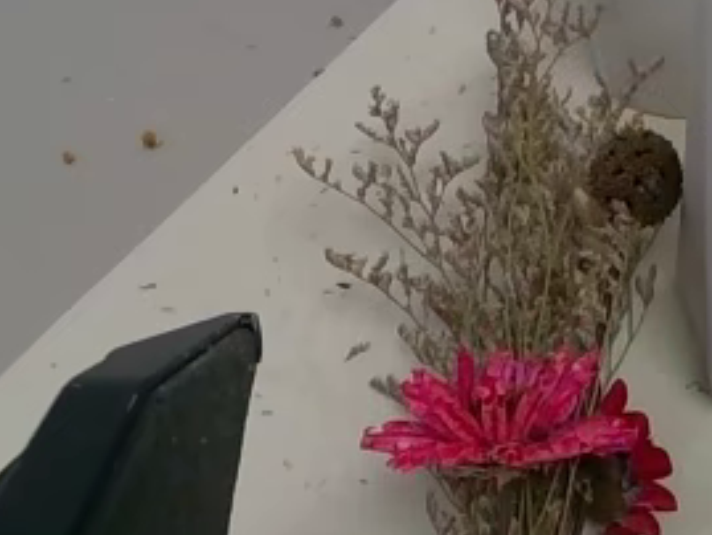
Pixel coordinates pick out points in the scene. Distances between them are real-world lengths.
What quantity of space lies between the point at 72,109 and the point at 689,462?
323mm

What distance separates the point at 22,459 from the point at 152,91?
1.345 ft

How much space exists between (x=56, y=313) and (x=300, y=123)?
0.380ft

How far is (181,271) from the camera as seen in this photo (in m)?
0.380

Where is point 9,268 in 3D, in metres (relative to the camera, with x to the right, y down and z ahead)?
(-0.130, 0.001, 0.415)

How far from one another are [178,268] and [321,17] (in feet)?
0.490

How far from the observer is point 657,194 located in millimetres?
260

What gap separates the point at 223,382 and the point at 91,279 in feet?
1.026

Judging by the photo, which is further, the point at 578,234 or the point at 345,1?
the point at 345,1

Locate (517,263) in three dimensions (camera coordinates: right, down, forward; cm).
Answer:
(4.3, -0.1, 27.7)

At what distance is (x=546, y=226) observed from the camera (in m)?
0.273

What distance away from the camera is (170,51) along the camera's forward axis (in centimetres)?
48.8

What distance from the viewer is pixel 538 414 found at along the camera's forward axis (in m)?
0.223

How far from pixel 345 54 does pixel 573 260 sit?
0.206m

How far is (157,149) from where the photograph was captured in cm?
43.9

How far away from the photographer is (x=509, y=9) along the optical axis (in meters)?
0.326

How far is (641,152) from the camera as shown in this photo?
0.262 metres

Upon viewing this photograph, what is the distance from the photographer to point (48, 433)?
7.7 cm

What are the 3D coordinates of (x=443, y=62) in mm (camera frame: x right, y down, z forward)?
(35, -82, 416)
